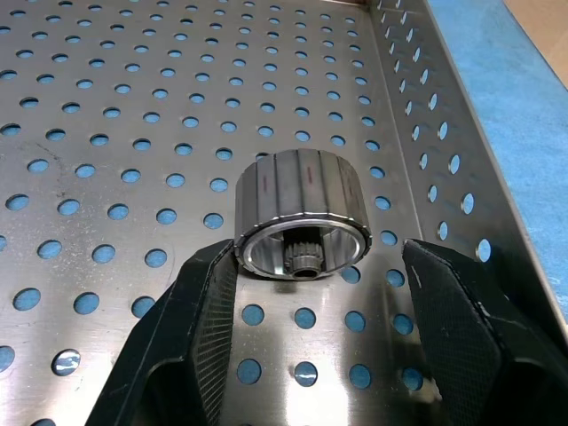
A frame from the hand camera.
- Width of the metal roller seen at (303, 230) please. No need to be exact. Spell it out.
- three centimetres
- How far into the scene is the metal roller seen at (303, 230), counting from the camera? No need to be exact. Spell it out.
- ten centimetres
